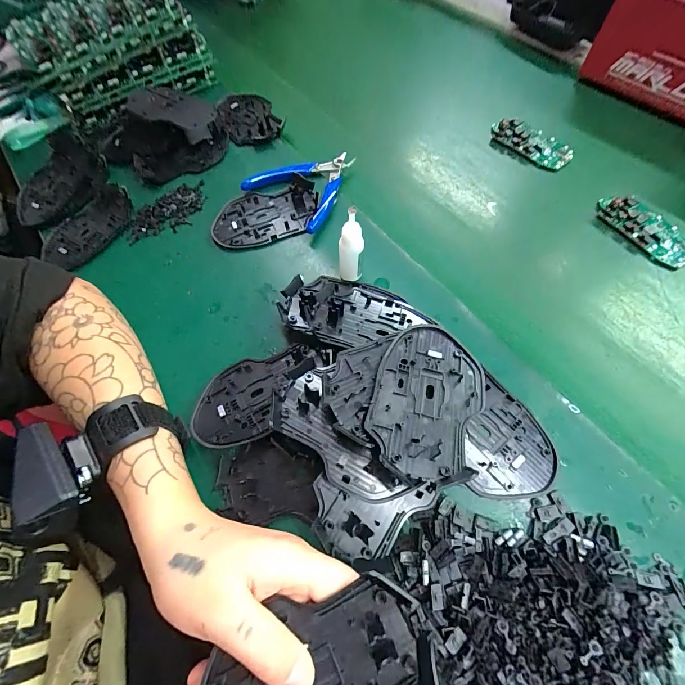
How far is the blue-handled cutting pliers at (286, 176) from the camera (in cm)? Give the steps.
Opposite edges: (244, 179), (320, 228)
Physical size across the view ≈ 10.1 cm
Size in the image = sqrt((320 - 244)^2 + (228 - 179)^2) = 90 px
Focal length ≈ 340 px
Depth = focal length * physical size / size in the image = 340 * 10.1 / 90 = 38.2 cm
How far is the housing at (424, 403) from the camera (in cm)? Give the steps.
Opposite edges: (424, 325), (424, 481)
Physical size across the view ≈ 10.8 cm
Size in the image = 481 - 325 = 156 px
Depth = focal length * physical size / size in the image = 340 * 10.8 / 156 = 23.5 cm
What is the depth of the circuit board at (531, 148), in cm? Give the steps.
Opposite edges: (493, 123), (567, 164)
Physical size across the view ≈ 9.9 cm
Size in the image = sqrt((567 - 493)^2 + (164 - 123)^2) = 85 px
Depth = focal length * physical size / size in the image = 340 * 9.9 / 85 = 39.6 cm
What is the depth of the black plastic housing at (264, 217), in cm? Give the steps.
Opposite edges: (210, 235), (318, 196)
Physical size across the view ≈ 12.4 cm
Size in the image = sqrt((318 - 210)^2 + (235 - 196)^2) = 115 px
Depth = focal length * physical size / size in the image = 340 * 12.4 / 115 = 36.7 cm
